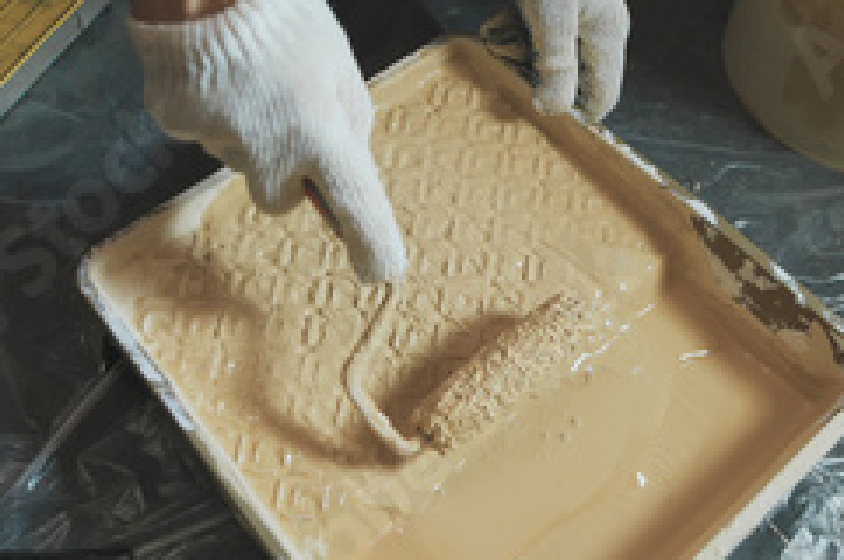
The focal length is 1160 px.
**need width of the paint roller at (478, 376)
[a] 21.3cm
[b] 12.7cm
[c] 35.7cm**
b

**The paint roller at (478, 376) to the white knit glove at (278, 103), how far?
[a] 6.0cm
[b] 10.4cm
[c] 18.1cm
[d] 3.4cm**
c

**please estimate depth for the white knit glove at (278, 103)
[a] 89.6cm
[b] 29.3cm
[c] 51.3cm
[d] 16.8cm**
c

